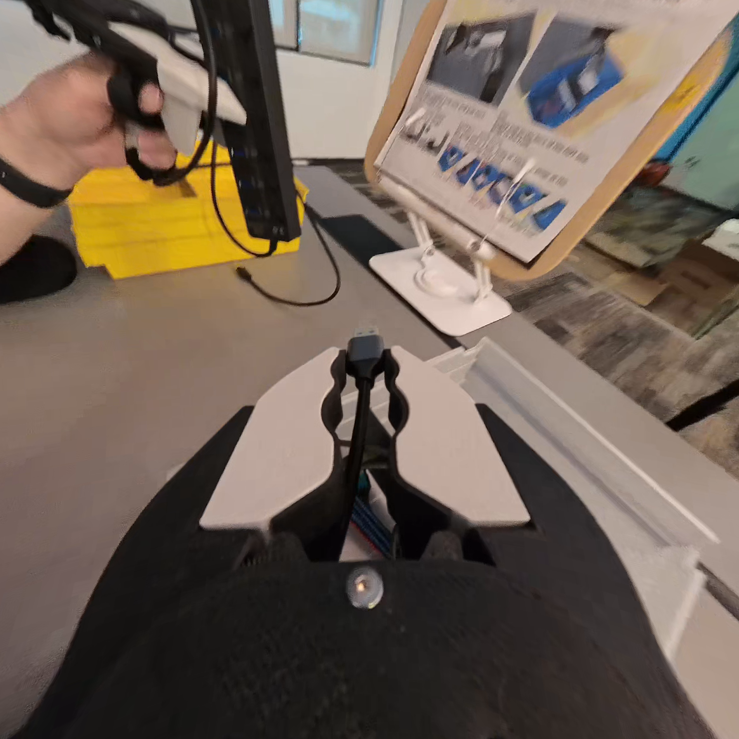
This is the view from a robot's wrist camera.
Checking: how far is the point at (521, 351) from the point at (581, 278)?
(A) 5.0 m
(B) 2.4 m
(B) 2.4 m
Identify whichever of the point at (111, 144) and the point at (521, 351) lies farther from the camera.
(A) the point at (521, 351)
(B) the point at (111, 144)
(A) the point at (521, 351)
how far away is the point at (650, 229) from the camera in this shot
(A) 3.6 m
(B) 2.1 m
(A) 3.6 m
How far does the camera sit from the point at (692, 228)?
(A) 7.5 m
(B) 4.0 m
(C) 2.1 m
(B) 4.0 m
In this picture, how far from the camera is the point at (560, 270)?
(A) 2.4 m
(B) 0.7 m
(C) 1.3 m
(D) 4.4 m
(A) 2.4 m
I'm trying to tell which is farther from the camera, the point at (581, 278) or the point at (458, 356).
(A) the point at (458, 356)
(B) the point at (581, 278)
(B) the point at (581, 278)
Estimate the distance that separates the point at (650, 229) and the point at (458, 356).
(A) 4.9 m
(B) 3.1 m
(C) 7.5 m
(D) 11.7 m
(A) 4.9 m
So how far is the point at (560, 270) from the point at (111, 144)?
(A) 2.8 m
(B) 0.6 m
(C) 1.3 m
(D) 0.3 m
(A) 2.8 m
